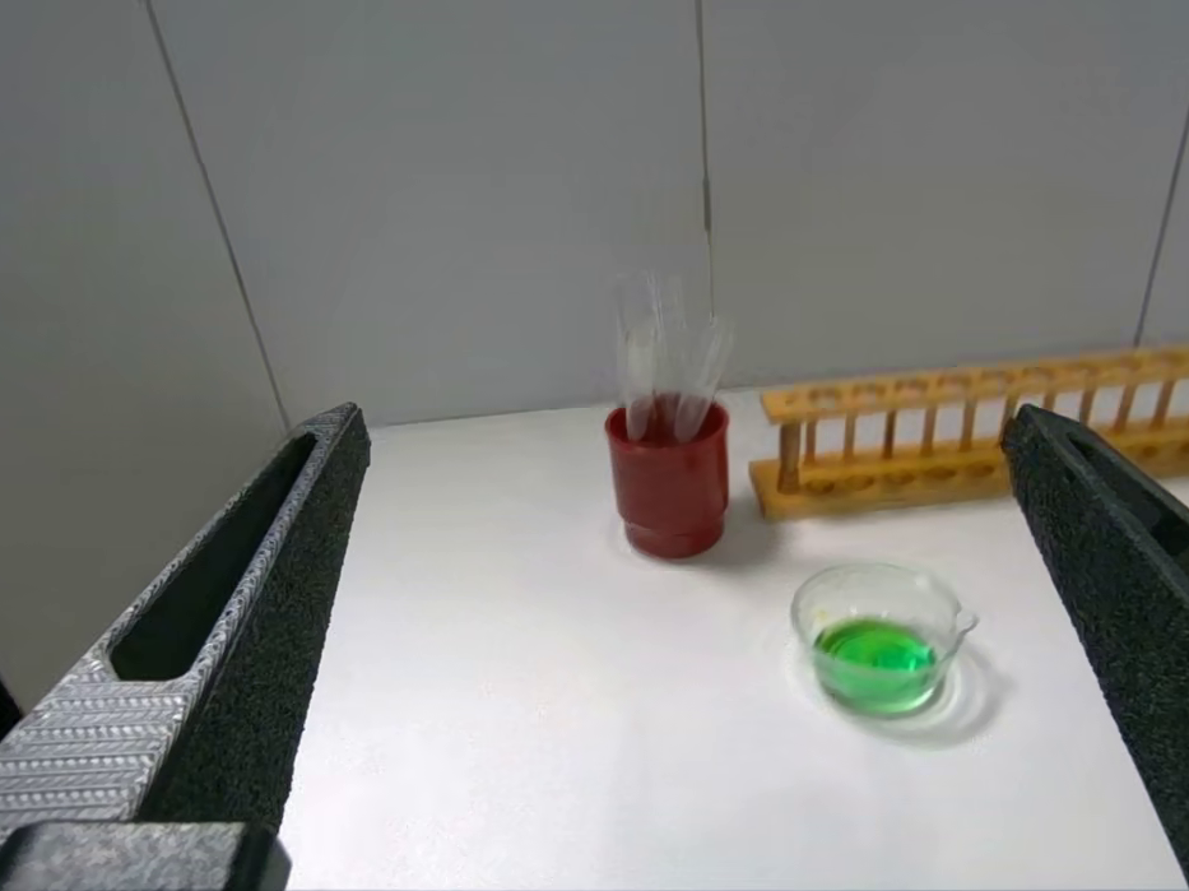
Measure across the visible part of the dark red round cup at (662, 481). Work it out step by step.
True span: about 7.3 cm
Edges: (615, 483), (727, 480)
Span in the image = sqrt((727 - 615)^2 + (483 - 480)^2) = 112 px
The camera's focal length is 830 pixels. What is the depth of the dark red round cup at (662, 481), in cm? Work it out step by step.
Distance from the camera = focal length * true span / span in the image = 830 * 7.3 / 112 = 54.1 cm
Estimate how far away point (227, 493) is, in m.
0.828
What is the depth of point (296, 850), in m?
0.386
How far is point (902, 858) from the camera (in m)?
0.354
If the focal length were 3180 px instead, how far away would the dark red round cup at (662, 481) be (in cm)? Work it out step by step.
Distance from the camera = focal length * true span / span in the image = 3180 * 7.3 / 112 = 207.3 cm
